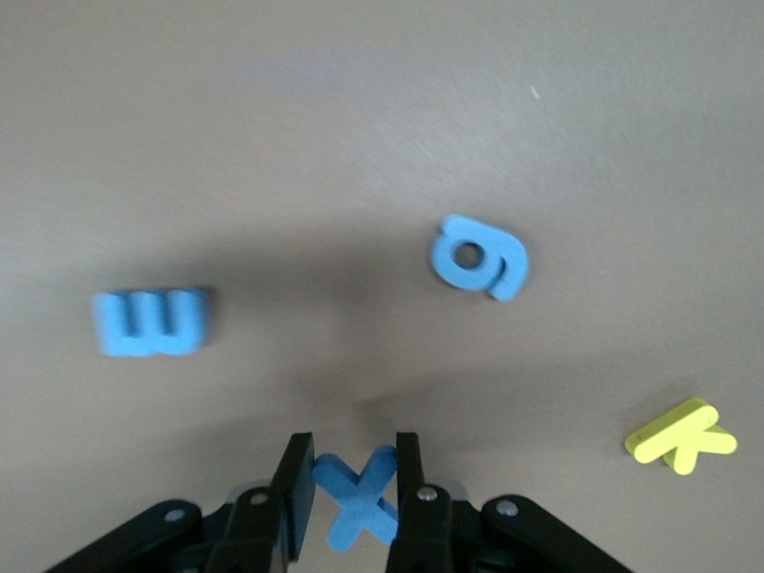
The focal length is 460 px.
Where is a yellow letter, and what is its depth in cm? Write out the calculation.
Position in the image: (681, 436)
Edge pixels: (647, 463), (717, 421)
Apparent size = √((717 − 647)² + (463 − 421)²) = 82 px
True size ≈ 2.9 cm
Distance from the camera = focal length × true size / apparent size = 460 × 2.9 / 82 = 16.3 cm
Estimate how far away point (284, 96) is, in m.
0.156
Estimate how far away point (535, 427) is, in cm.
17.5
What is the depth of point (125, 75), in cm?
15.6
